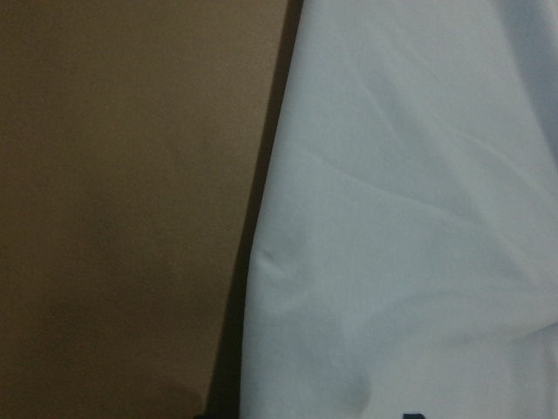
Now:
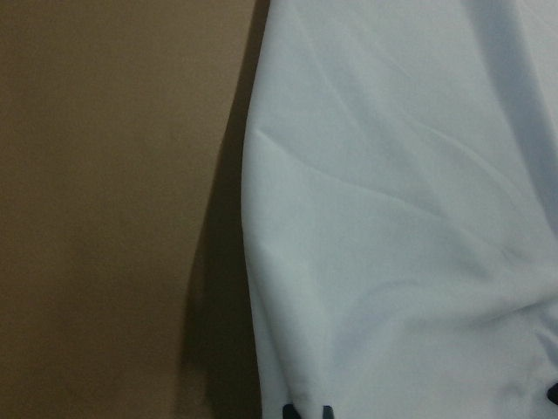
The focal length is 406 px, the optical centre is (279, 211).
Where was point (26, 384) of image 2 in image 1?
[57, 404]
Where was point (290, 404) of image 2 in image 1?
out of view
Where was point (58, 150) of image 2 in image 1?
[91, 158]
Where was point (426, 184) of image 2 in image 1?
[464, 191]
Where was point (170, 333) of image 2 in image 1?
[204, 350]
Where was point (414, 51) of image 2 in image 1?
[448, 53]
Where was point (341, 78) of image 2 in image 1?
[375, 81]
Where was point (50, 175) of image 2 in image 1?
[82, 184]
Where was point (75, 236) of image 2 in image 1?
[107, 248]
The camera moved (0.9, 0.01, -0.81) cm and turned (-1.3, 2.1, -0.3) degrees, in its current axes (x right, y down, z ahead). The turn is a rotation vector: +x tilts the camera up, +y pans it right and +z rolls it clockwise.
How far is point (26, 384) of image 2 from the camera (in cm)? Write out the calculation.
Same point in image 1: (57, 404)
Lens distortion: small
Without the rotation = (57, 404) rotated by (1.3, -2.1, 0.3) degrees = (39, 396)
Parallax in x = 39 - 26 = 13 px
Pixels from centre = 39 - 279 = -240 px
Depth = (focal length * move right - pixels from centre * move ahead) / parallax = (406 * 0.9 - (-240) * (-0.81)) / 13 = (365.4 - 194.4) / 13 = 171 / 13 = 13.2 cm
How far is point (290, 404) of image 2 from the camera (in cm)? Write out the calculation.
Same point in image 1: out of view, so can't triangulate
Depth ~ 15.2 cm
